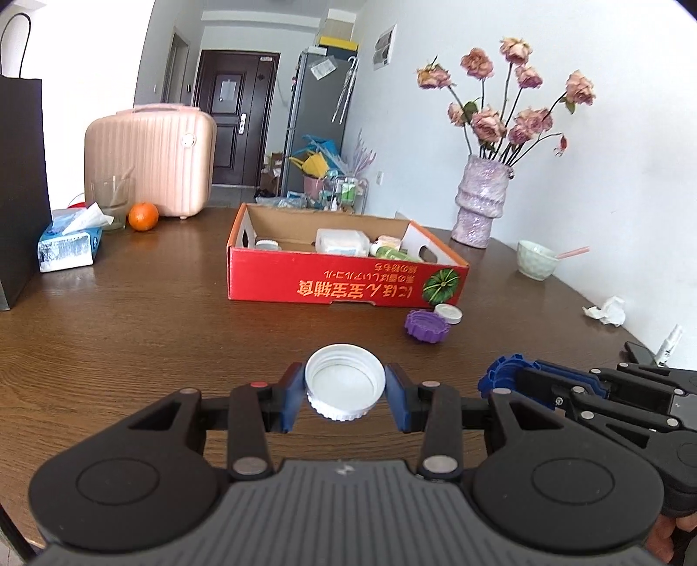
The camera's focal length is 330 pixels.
Q: A rope from the camera is just long enough to reach the purple toothed cap at (424, 325). Would it reach the white cap at (344, 378) too?
A: yes
Q: With equal real widths, which would appear wider in the image: the purple toothed cap at (424, 325) or the white cap at (344, 378)?
A: the white cap
